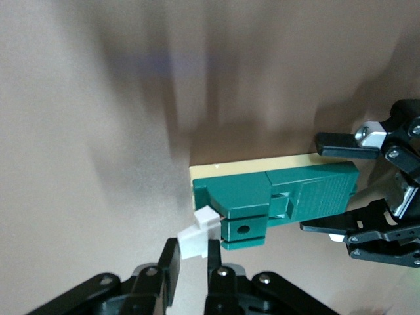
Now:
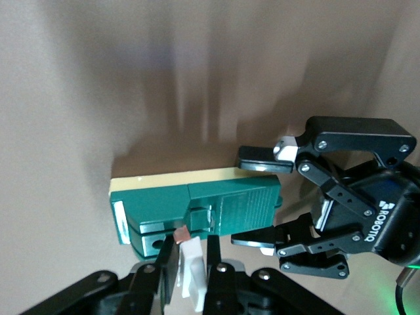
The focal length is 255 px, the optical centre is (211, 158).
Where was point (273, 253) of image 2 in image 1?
[343, 240]
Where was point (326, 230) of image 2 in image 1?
[406, 217]
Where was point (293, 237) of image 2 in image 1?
[367, 224]
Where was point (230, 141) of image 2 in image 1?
[306, 127]
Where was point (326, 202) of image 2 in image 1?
[410, 189]
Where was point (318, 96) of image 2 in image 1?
[403, 78]
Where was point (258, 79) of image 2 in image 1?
[343, 62]
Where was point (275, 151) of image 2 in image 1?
[357, 137]
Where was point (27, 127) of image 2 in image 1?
[119, 118]
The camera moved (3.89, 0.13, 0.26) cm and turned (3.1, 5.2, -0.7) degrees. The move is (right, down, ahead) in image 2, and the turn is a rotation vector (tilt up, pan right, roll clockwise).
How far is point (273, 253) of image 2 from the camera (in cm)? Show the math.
Same point in image 1: (343, 240)
Lens distortion: small
Corrected for the turn = (343, 240) rotated by (-3.1, -5.2, 0.7) degrees = (316, 253)
Parallax in x = 316 - 273 = 43 px
Pixels from centre = 316 - 211 = 105 px
Depth = (focal length * move right - pixels from centre * move ahead) / parallax = (255 * 3.89 - 105 * 0.26) / 43 = (991.95 - 27.3) / 43 = 964.65 / 43 = 22.4 cm
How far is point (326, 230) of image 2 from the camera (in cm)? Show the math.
Same point in image 1: (406, 217)
Lens distortion: small
Corrected for the turn = (406, 217) rotated by (-3.1, -5.2, 0.7) degrees = (373, 230)
Parallax in x = 373 - 326 = 47 px
Pixels from centre = 373 - 211 = 162 px
Depth = (focal length * move right - pixels from centre * move ahead) / parallax = (255 * 3.89 - 162 * 0.26) / 47 = (991.95 - 42.12) / 47 = 949.83 / 47 = 20.2 cm
